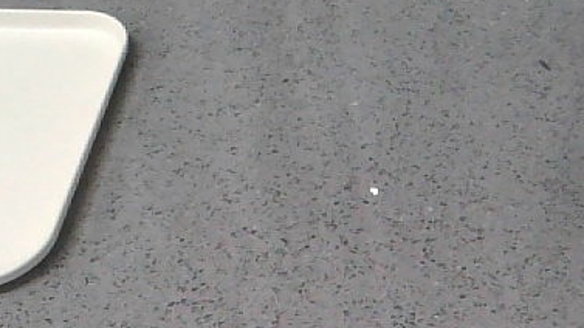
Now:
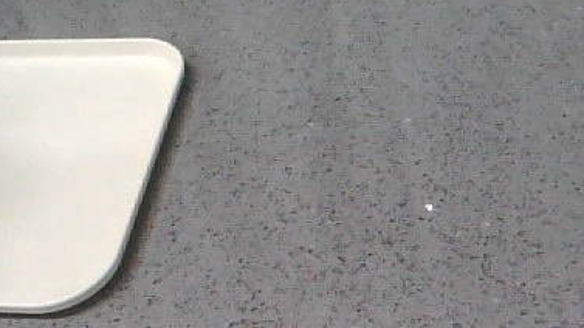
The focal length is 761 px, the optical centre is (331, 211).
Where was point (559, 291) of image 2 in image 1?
[498, 276]
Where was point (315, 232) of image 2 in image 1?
[259, 213]
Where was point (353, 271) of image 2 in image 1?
[296, 252]
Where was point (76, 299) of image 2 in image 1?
[9, 276]
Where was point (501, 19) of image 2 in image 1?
[450, 6]
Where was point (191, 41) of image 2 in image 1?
[136, 15]
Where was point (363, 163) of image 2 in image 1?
[309, 145]
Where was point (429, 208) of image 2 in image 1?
[374, 191]
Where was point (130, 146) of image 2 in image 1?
[71, 120]
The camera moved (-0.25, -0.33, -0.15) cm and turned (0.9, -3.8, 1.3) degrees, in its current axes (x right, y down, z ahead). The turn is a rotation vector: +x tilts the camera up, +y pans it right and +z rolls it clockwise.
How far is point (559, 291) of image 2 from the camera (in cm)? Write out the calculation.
Same point in image 1: (498, 276)
Lens distortion: small
Without the rotation = (498, 276) rotated by (-0.9, 3.8, -1.3) degrees = (554, 285)
Disparity in y = 285 - 291 = -6 px, too small to triangulate
Depth ≈ 36.6 cm
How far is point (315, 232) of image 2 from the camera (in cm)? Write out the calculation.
Same point in image 1: (259, 213)
Lens distortion: small
Without the rotation = (259, 213) rotated by (-0.9, 3.8, -1.3) degrees = (310, 226)
Disparity in y = 226 - 232 = -6 px, too small to triangulate
Depth ≈ 40.4 cm
